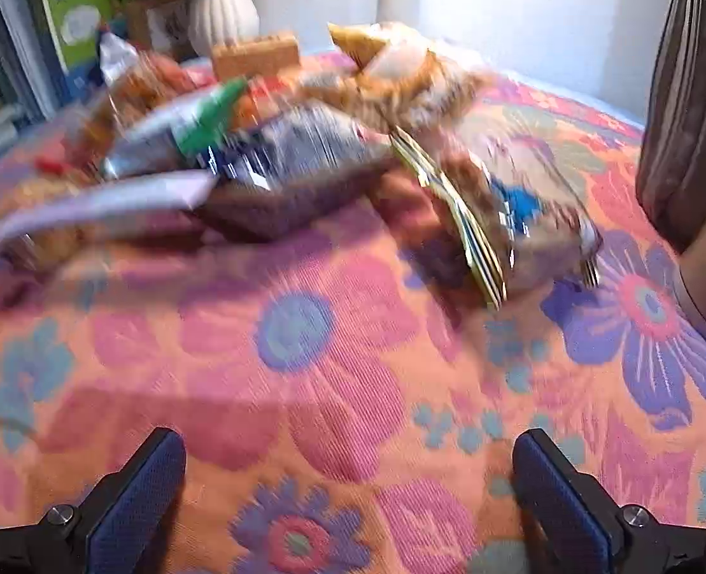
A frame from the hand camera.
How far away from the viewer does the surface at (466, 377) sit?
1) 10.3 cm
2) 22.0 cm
1
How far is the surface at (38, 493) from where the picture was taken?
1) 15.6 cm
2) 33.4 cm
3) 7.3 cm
3
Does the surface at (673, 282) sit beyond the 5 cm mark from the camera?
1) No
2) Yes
2
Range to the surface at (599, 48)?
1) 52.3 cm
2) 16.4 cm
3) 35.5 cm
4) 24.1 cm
3
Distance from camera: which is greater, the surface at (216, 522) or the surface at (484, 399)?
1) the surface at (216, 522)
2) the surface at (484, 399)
2
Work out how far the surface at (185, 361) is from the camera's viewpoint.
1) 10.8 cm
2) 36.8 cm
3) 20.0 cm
1
